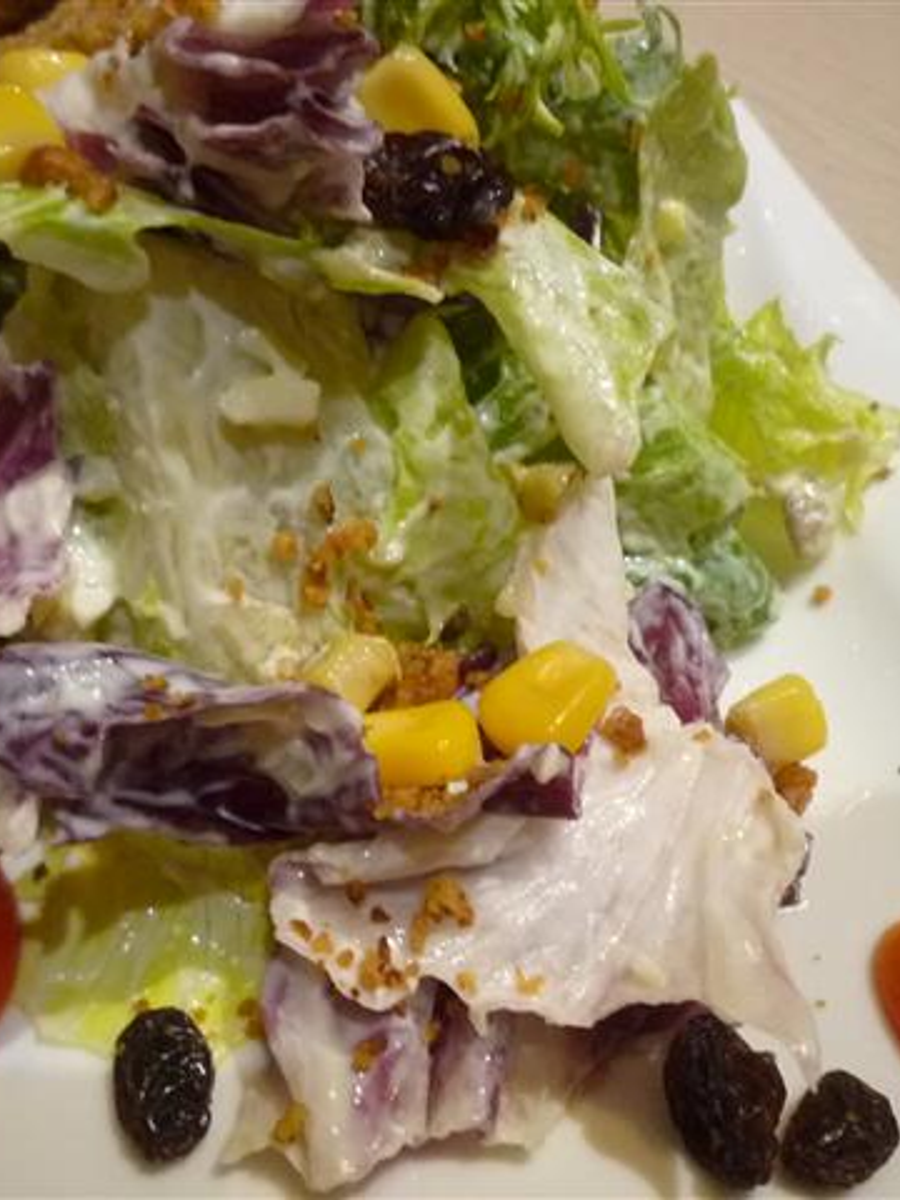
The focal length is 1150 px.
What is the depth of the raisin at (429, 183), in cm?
14.7
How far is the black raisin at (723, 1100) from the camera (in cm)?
13.6
